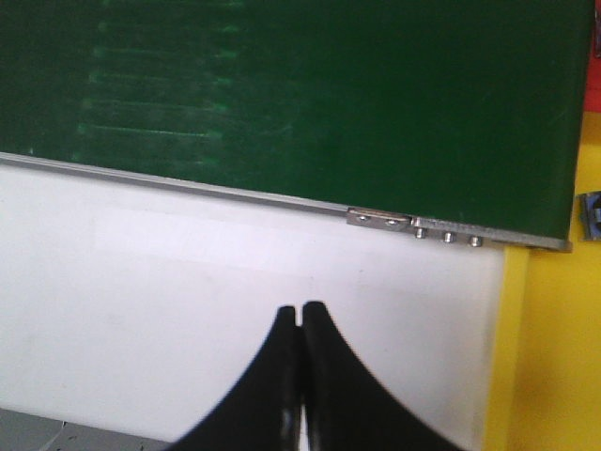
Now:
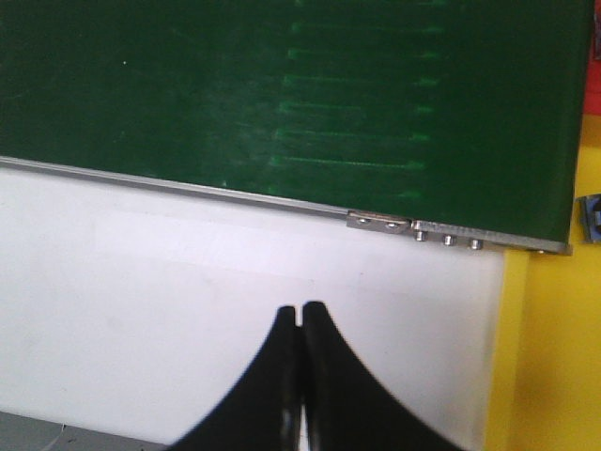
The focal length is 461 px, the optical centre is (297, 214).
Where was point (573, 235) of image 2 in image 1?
[573, 232]
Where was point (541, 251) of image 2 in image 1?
[541, 248]
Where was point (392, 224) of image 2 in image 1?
[391, 221]
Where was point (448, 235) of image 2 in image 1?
[448, 232]
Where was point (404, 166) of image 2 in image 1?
[403, 163]
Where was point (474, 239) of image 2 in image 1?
[474, 236]
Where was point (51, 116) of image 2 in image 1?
[50, 112]
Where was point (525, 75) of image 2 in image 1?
[525, 71]
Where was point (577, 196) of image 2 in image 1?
[577, 194]
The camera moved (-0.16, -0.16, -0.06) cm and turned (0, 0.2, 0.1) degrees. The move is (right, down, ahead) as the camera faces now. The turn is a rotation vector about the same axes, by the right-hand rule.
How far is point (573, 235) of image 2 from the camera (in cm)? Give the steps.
Same point in image 1: (573, 232)
Lens distortion: small
Without the rotation = (573, 232) rotated by (0, -0.2, -0.1) degrees = (571, 231)
Shift in y = 231 - 235 = -4 px, too small to triangulate
Estimated depth ≈ 29.4 cm
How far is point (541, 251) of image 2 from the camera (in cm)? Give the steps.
Same point in image 1: (541, 248)
Lens distortion: small
Without the rotation = (541, 248) rotated by (0, -0.2, -0.1) degrees = (539, 248)
Shift in y = 248 - 251 = -3 px, too small to triangulate
Estimated depth ≈ 23.8 cm
